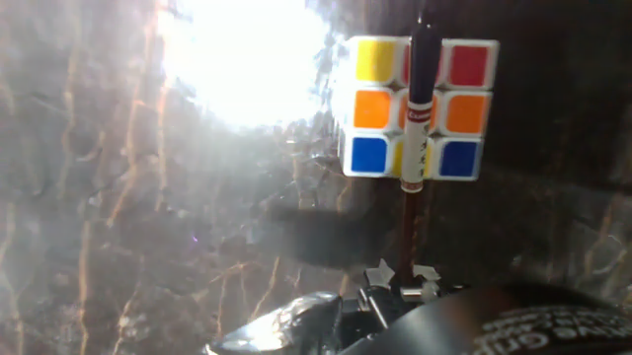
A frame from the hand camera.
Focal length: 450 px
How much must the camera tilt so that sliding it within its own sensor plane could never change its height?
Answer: 17°
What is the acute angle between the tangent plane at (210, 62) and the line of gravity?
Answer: 90°
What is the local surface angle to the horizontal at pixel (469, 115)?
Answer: 1°
